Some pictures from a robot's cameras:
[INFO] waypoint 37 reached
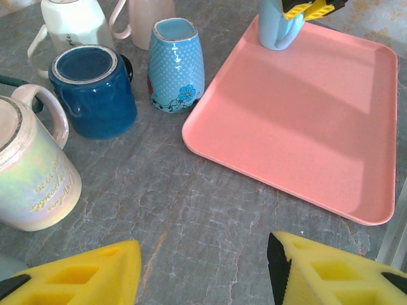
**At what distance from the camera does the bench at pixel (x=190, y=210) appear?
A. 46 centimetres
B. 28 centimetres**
B

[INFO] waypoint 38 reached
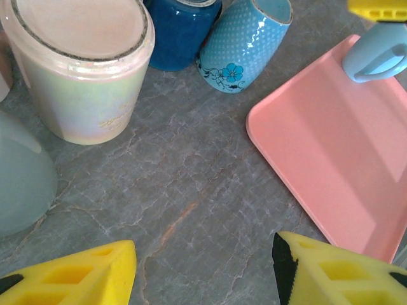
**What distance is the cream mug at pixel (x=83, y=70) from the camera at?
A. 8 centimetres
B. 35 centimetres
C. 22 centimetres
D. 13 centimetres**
D

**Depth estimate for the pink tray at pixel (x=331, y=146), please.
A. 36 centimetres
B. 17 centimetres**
A

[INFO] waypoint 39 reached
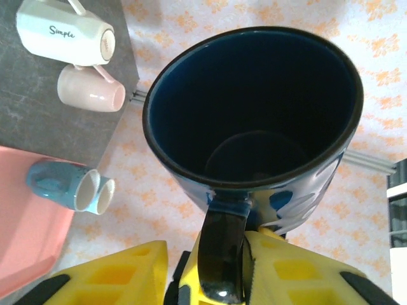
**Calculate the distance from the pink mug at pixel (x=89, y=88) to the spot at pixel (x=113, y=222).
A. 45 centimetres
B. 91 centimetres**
A

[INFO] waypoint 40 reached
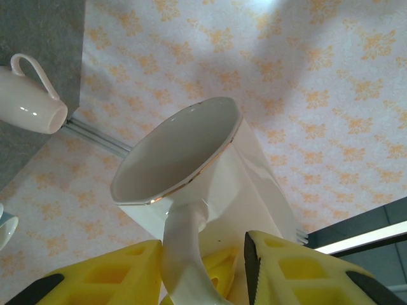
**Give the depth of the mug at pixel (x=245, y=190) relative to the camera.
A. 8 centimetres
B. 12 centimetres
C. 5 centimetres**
B

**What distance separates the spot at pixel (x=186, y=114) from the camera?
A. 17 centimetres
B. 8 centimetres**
A

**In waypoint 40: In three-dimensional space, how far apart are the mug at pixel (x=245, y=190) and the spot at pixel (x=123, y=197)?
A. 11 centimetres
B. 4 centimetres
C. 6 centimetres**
C

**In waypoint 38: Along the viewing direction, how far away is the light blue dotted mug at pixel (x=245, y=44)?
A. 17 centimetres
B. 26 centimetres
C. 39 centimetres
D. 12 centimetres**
B

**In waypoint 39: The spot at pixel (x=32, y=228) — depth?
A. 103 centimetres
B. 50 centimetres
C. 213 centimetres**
B

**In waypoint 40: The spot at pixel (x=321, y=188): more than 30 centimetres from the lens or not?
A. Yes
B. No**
A

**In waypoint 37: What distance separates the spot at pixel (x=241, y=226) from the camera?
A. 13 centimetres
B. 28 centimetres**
B

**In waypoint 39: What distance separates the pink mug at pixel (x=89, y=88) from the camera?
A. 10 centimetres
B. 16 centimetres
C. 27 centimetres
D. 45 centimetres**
D

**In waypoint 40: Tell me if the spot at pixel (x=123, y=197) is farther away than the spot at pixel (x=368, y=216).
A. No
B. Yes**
A

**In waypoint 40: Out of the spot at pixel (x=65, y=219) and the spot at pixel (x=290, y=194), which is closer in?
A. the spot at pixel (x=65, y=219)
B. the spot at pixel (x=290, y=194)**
A

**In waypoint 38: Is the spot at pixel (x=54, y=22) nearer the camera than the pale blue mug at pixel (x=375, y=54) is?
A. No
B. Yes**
B

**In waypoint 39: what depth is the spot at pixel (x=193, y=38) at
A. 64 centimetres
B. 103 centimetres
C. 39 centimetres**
A

